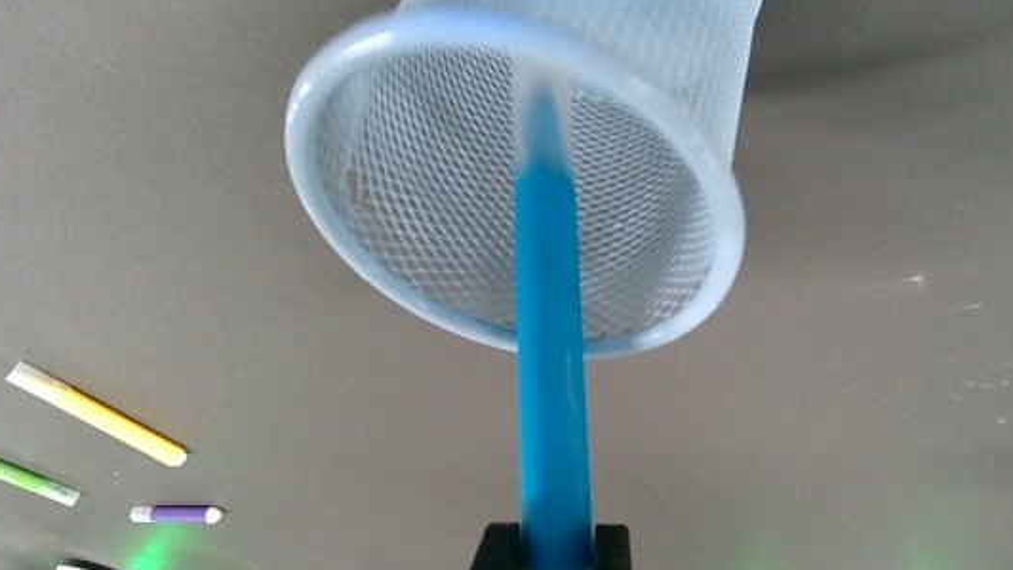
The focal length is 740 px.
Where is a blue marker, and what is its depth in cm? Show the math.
Location: (553, 374)
Edge pixels: (519, 360), (584, 357)
Size in the image = √((584 − 519)² + (360 − 357)²) = 65 px
Actual size ≈ 1.1 cm
Depth = focal length × actual size / size in the image = 740 × 1.1 / 65 = 12.5 cm
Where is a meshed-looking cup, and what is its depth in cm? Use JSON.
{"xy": [440, 174], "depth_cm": 17.6}
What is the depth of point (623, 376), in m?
0.360
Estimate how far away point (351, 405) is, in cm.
45.0
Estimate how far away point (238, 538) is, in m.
0.754
